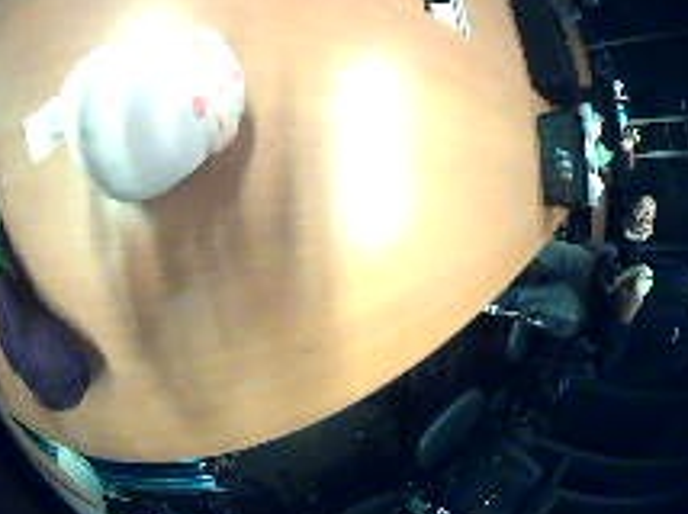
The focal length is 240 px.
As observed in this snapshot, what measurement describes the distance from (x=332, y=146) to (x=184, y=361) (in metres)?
0.276

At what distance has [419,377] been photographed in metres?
1.640

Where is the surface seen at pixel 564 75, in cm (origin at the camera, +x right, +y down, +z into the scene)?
(67.3, -51.0, 38.9)

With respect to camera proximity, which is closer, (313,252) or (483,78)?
(313,252)

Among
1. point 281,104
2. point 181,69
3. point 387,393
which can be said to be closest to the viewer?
point 181,69

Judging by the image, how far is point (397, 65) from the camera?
0.256 metres

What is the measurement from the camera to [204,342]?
22.5 centimetres

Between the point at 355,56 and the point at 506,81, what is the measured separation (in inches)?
19.57

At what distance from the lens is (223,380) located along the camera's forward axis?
24.3 cm

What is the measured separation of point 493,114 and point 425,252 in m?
0.366

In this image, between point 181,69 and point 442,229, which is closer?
point 181,69

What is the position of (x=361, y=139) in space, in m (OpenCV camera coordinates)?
(0.019, -0.137, 0.259)

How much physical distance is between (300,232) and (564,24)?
3.630 m

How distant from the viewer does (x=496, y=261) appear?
490 mm

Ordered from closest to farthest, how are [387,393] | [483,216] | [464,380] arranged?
[483,216] < [387,393] < [464,380]

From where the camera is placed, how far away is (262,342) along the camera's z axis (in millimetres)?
256

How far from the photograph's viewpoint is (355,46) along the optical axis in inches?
8.69

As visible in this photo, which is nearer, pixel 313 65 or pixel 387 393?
pixel 313 65

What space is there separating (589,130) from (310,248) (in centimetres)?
115.0

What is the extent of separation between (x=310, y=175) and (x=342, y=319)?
0.176 metres

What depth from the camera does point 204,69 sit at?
0.347 ft

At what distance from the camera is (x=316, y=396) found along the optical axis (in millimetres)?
308

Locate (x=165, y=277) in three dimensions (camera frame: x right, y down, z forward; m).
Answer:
(-0.161, 0.028, 0.196)
